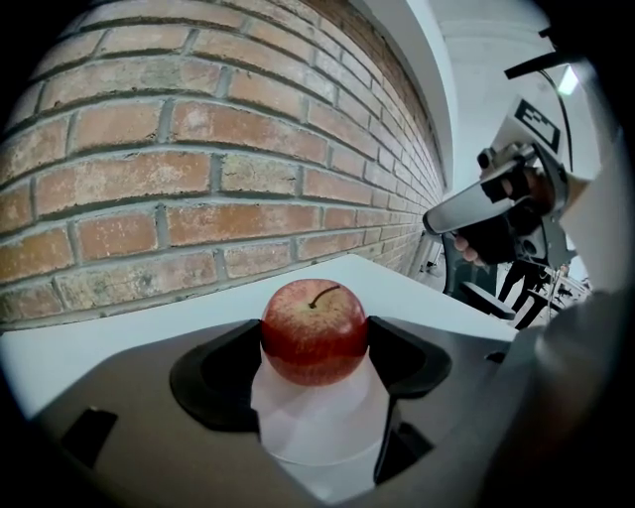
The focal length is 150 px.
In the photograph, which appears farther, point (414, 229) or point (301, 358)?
point (414, 229)

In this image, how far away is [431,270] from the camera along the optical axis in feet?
7.448

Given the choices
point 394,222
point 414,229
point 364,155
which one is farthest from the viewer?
point 414,229

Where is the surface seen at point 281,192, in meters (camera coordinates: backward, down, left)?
(-0.204, -0.085, 0.051)

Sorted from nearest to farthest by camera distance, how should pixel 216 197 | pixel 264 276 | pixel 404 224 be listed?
pixel 216 197 < pixel 264 276 < pixel 404 224

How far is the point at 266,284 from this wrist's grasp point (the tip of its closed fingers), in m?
0.140

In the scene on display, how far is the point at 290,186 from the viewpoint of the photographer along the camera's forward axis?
20.9cm

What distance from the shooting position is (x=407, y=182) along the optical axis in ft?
1.769

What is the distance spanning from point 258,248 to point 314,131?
20.3 centimetres

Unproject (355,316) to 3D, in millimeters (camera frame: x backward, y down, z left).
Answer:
(-80, 37, -22)

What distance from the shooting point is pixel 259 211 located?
0.192m

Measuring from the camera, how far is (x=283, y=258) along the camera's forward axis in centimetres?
24.5

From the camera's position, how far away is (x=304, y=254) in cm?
27.6

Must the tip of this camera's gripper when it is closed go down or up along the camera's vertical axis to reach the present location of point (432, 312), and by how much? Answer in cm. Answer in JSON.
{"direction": "down", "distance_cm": 4.2}

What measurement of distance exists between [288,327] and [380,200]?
17.52 inches

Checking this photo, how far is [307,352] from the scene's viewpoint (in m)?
0.066

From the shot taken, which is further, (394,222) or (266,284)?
(394,222)

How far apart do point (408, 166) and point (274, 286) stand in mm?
656

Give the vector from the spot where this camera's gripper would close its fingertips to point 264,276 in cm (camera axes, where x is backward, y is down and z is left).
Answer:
(-12.1, -1.4, 9.2)

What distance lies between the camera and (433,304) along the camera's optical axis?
0.693 ft

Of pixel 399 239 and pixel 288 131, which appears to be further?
pixel 399 239

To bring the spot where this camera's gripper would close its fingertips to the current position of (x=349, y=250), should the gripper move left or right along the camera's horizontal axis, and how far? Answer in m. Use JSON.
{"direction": "right", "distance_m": 0.078}

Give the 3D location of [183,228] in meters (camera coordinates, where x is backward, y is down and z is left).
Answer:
(-0.133, -0.026, 0.148)

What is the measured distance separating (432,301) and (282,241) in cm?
27.9

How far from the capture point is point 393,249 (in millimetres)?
660

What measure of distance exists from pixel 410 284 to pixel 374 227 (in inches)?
8.77

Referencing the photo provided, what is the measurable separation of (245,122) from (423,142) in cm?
88.1
